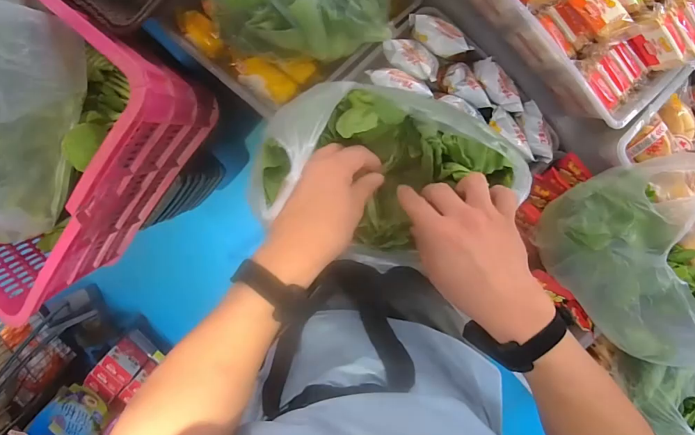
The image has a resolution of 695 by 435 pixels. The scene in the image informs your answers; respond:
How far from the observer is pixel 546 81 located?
0.56 m

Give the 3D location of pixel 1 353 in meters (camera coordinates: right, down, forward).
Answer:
(-1.244, 0.402, 1.096)

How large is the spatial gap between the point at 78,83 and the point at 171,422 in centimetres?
49.7

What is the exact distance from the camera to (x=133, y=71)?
426mm

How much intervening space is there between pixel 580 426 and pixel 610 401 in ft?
0.12

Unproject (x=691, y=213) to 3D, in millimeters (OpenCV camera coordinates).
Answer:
(336, -23, 324)

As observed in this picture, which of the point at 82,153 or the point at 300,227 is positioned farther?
the point at 82,153

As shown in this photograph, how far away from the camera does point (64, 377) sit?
136.4cm

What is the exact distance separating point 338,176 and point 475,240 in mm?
136

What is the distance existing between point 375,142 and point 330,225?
0.438 ft

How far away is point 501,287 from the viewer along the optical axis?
35.0cm

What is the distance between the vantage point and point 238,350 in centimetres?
34.0

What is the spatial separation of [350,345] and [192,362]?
0.20m

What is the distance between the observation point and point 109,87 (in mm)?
597

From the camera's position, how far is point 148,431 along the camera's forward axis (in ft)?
0.95

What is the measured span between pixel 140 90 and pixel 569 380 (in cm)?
52.8

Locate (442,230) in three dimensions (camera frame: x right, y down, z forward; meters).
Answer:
(0.084, 0.010, 0.375)

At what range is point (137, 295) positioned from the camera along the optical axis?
1.47m

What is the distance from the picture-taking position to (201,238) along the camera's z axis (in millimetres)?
1664
